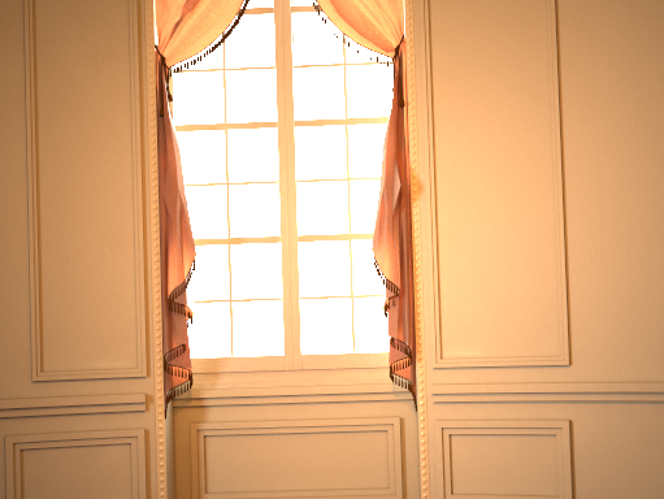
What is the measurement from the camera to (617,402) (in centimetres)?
541

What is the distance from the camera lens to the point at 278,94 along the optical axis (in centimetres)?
625

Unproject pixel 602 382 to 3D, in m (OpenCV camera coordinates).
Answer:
(1.29, 0.63, 5.44)

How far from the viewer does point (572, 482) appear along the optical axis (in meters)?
5.50

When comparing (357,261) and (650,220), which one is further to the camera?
(357,261)

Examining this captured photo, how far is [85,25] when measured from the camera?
19.7 ft

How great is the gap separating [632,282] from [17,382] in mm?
3053

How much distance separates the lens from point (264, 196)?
20.4ft

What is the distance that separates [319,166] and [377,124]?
0.39 m

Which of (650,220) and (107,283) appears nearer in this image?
(650,220)

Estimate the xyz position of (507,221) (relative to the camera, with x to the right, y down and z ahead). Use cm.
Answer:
(87, -14, 573)

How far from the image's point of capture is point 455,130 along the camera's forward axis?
585 centimetres

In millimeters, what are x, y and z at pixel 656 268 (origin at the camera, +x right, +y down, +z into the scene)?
(1514, 88, 5340)

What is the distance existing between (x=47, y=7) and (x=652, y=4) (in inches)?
118

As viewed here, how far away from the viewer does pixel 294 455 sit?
20.1 ft

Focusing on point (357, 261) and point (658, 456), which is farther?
point (357, 261)

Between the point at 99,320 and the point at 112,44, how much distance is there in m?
1.43

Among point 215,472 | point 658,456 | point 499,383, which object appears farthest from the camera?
point 215,472

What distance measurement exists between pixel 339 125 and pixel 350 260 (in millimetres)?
730

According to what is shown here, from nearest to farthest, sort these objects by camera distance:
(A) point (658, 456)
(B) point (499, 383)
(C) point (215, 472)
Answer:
(A) point (658, 456), (B) point (499, 383), (C) point (215, 472)

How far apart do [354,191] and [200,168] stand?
839 mm

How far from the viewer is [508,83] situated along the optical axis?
227 inches

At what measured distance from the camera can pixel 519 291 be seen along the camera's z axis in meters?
5.68
